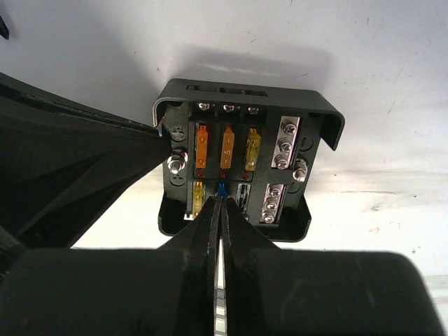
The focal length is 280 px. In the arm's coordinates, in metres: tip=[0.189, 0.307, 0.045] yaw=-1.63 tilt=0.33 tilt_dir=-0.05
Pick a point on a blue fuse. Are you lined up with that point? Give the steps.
Blue fuse: at (221, 188)
Where the gripper would land: (216, 191)
Gap right in the picture ≈ 0.003 m
Gap up in the picture ≈ 0.004 m
Picture right, in the arm's axes = (cos(yaw), sin(yaw)) = (cos(-1.63), sin(-1.63)) = (-0.059, -0.998)
Picture up, in the arm's axes = (-sin(yaw), cos(yaw)) = (0.998, -0.059)
Move = gap right × picture right + gap up × picture up = 0.003 × (-0.059, -0.998) + 0.004 × (0.998, -0.059) = (0.004, -0.003) m
Target = tip + move = (0.189, 0.307) + (0.004, -0.003) = (0.193, 0.304) m
Distance to move = √(0.004² + (-0.003)²) = 0.005 m
Lined up (within 0.02 m)? 0.005 < 0.02, so yes
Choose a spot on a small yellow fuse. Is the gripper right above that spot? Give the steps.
Small yellow fuse: at (254, 139)
Where the gripper would land: (216, 191)
Gap right in the picture ≈ 0.020 m
Gap up in the picture ≈ 0.034 m
Picture right, in the arm's axes = (cos(yaw), sin(yaw)) = (cos(-1.63), sin(-1.63)) = (-0.059, -0.998)
Picture up, in the arm's axes = (-sin(yaw), cos(yaw)) = (0.998, -0.059)
Move = gap right × picture right + gap up × picture up = 0.020 × (-0.059, -0.998) + 0.034 × (0.998, -0.059) = (0.033, -0.022) m
Target = tip + move = (0.189, 0.307) + (0.033, -0.022) = (0.222, 0.285) m
Distance to move = √(0.033² + (-0.022)²) = 0.040 m
Lined up (within 0.02 m)? 0.040 ≥ 0.02, so no
